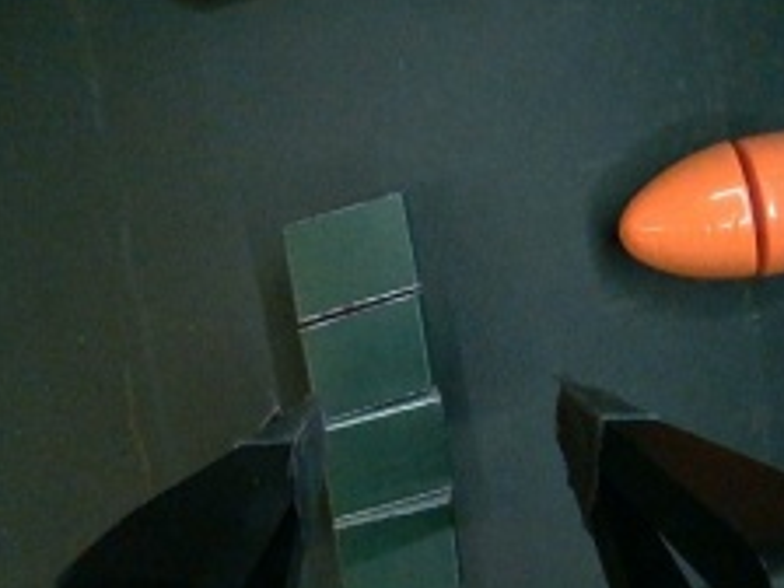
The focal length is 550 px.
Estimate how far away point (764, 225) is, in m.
0.174
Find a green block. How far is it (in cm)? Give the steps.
Pixel: (355, 253)
Edge pixels: (293, 273), (408, 241)
Apparent span = √((408 − 293)² + (273 − 241)²) = 119 px
True span ≈ 3.3 cm
Depth = focal length × true span ÷ apparent span = 550 × 3.3 ÷ 119 = 15.3 cm
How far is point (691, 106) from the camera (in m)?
0.204
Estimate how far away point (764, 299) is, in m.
0.207
